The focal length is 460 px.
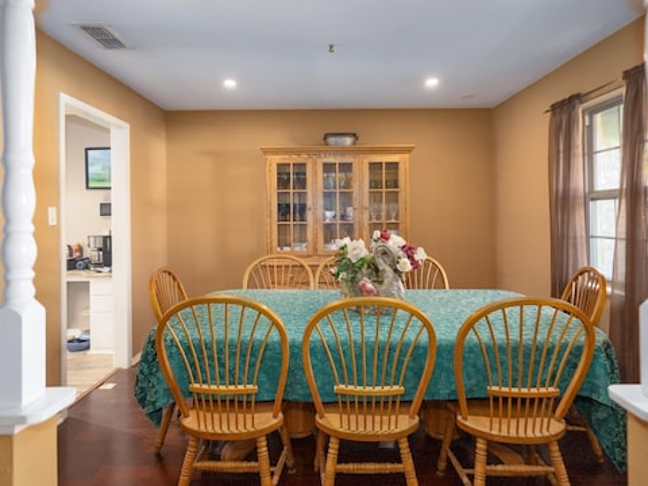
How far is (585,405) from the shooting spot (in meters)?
2.02

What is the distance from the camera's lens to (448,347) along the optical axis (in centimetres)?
189

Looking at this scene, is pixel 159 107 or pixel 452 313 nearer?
pixel 452 313

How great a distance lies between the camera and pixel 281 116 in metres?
4.78

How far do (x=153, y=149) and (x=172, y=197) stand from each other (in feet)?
1.79

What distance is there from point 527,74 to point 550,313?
2.27 m

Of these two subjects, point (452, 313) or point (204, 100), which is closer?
point (452, 313)

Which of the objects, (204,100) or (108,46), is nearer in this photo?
(108,46)

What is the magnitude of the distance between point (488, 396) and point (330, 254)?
2667mm

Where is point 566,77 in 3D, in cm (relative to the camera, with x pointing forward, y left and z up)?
(338, -184, 126)

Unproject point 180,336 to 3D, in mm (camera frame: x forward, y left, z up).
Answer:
(2046, 635, -416)

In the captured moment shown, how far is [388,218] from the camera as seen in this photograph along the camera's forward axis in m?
4.43

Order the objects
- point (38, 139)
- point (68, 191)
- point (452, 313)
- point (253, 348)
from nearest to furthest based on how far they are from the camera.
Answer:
point (253, 348)
point (452, 313)
point (38, 139)
point (68, 191)

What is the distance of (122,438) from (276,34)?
258 centimetres

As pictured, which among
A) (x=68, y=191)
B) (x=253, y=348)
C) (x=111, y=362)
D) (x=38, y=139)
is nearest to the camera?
(x=253, y=348)

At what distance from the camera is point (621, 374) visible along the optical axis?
263cm

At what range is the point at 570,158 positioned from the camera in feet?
10.6

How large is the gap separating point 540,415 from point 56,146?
3154 millimetres

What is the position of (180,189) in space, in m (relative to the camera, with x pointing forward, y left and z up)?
(4.84, 1.50, 0.56)

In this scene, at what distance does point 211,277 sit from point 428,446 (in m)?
3.10

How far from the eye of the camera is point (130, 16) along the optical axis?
2641 millimetres

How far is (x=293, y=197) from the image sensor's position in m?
4.44

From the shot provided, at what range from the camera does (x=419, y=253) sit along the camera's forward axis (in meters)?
2.42
